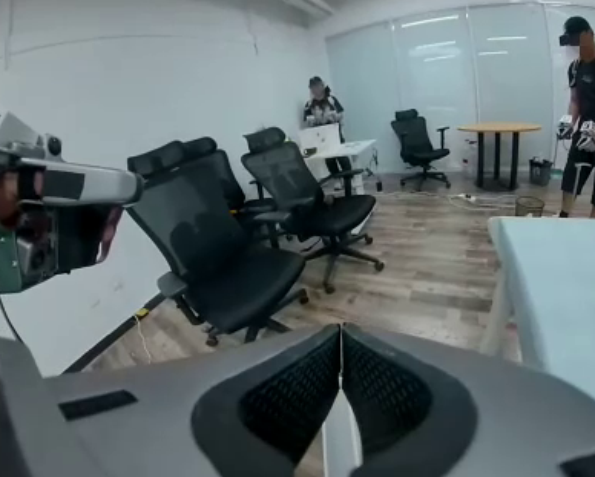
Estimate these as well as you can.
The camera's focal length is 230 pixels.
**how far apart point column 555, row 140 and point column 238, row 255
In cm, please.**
390.3

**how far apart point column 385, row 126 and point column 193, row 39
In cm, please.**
273.5

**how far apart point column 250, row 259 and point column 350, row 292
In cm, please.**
65.1

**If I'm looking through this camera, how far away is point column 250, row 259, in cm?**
122.0

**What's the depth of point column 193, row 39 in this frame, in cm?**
172.4

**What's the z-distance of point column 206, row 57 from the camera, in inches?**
73.5

